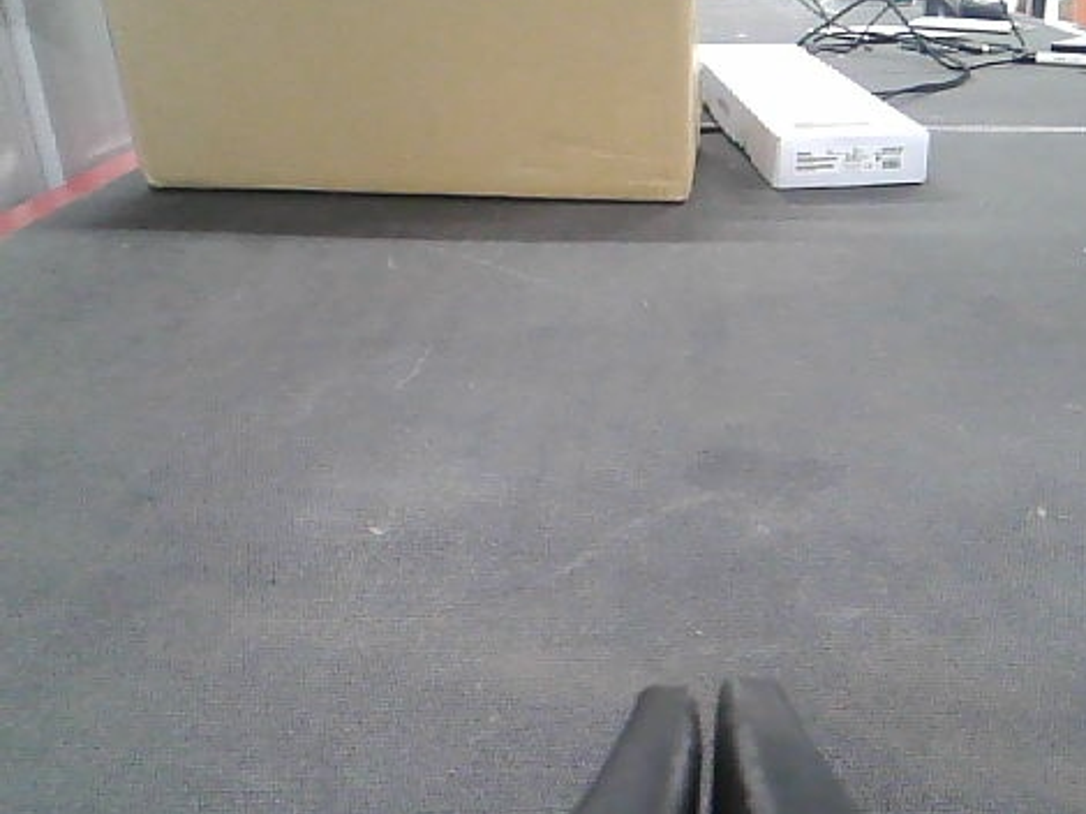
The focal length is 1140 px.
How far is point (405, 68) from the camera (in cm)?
90.5
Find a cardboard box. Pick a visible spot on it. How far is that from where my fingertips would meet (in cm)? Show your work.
Where the fingertips would meet: at (716, 761), depth ≈ 12.0 cm
Cardboard box: at (516, 84), depth ≈ 91.1 cm
Forward = object depth − fingertip depth = 91.1 − 12.0 = 79.1 cm
Right of the fingertips ≈ -15.8 cm
Down from the fingertips ≈ -34.1 cm
Total distance = √(forward² + right² + down²) = √(79.1² + (-15.8)² + (-34.1)²) = 87.6 cm
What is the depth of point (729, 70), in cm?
128.5
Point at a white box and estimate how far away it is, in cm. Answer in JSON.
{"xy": [809, 126], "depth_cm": 102.1}
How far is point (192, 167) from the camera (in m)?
0.948
